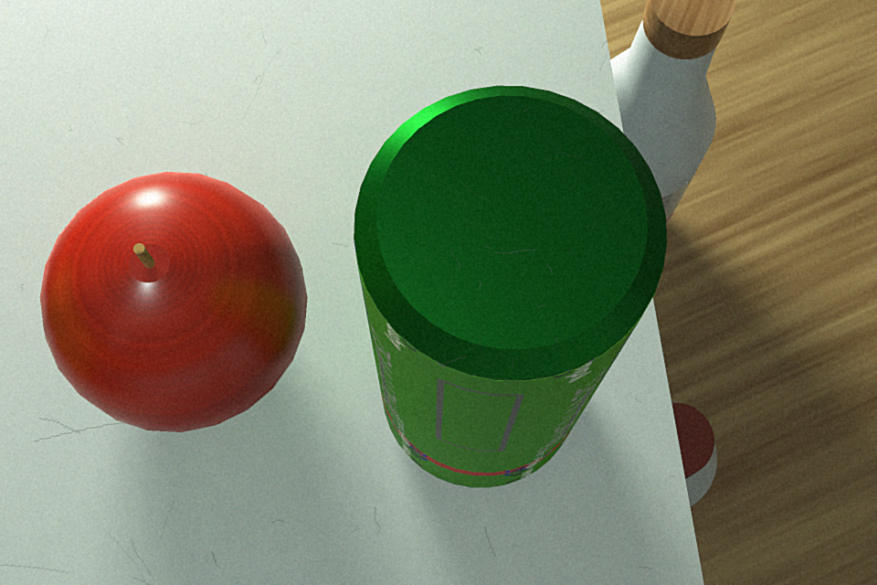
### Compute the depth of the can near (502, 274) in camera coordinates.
approximately 7.5 inches

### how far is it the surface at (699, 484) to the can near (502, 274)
approximately 12.9 inches

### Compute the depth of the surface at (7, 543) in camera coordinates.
approximately 12.1 inches

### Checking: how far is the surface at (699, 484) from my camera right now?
approximately 19.3 inches

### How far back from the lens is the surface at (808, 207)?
approximately 25.0 inches

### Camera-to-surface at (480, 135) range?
approximately 7.7 inches

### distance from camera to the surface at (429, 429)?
approximately 9.8 inches

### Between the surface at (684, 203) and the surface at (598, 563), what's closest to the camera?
the surface at (598, 563)

